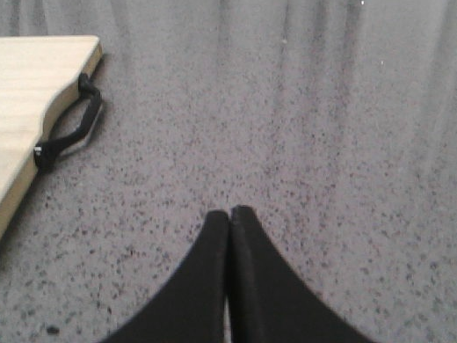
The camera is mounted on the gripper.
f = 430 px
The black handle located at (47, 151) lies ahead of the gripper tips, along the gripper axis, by 130 mm.
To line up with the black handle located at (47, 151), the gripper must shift left.
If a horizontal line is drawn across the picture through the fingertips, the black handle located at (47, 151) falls above it.
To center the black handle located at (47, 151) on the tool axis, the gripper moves 106 mm left and 32 mm down.
